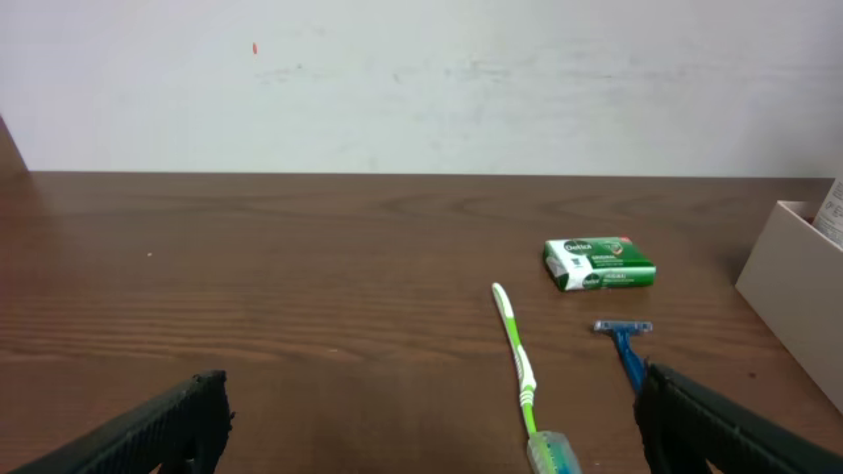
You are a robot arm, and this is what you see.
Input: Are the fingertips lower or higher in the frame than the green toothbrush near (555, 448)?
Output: higher
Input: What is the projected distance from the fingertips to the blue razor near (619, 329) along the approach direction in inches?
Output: 7.9 inches
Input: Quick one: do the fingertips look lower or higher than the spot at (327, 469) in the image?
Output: higher
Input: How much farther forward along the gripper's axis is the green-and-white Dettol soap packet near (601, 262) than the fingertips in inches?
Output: 10.5 inches
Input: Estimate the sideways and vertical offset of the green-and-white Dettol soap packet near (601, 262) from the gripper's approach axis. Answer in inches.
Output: right: 6.3 inches, down: 4.6 inches
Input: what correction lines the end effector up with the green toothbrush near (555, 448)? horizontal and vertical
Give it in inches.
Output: right: 3.0 inches, down: 5.8 inches
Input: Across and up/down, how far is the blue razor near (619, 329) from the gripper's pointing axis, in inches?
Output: right: 6.1 inches, down: 5.6 inches
